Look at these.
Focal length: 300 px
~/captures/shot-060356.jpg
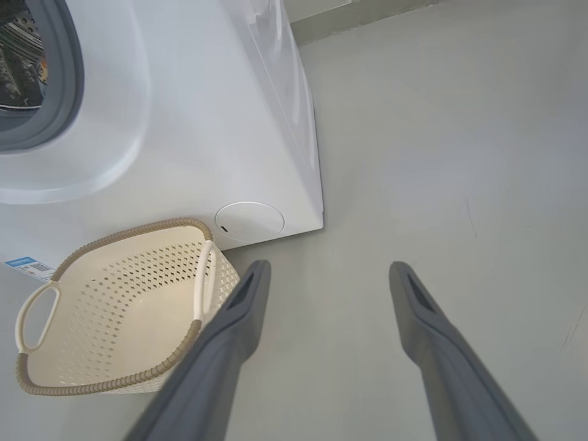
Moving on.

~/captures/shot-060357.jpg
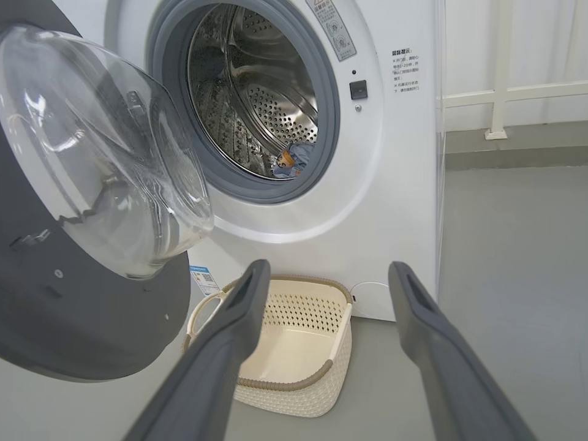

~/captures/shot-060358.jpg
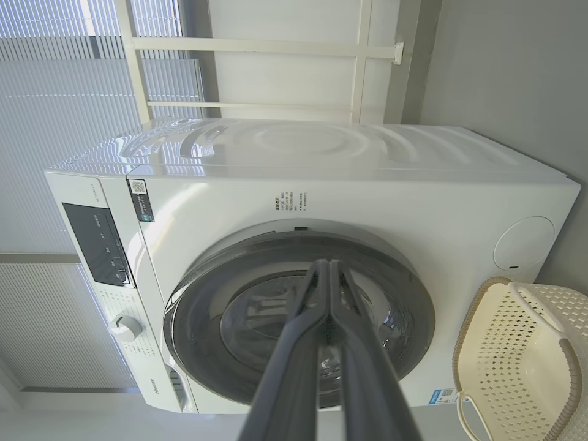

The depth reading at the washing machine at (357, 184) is 15.8 in.
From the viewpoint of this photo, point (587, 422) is 11.9 in away.
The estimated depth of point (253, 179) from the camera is 16.0 in.
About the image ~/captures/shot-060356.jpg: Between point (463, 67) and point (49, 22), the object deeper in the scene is point (463, 67).
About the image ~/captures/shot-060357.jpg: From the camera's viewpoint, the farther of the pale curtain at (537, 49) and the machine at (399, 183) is the pale curtain.
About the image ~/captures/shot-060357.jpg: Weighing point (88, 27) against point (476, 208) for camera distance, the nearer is point (88, 27).
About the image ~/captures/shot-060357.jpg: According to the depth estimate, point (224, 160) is 23.2 in from the camera.
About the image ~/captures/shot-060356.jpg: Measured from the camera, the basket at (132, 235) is 18.5 in away.
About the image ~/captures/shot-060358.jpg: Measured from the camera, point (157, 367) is 23.7 in away.
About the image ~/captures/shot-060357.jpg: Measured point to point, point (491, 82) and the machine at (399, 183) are 33.3 in apart.
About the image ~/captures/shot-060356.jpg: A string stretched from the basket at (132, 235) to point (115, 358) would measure 8.0 in.
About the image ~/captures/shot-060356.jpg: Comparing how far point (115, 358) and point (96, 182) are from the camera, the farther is point (115, 358).
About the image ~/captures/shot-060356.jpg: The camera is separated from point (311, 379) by 14.8 in.
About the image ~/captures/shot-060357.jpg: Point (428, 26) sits 11.5 in from the camera.
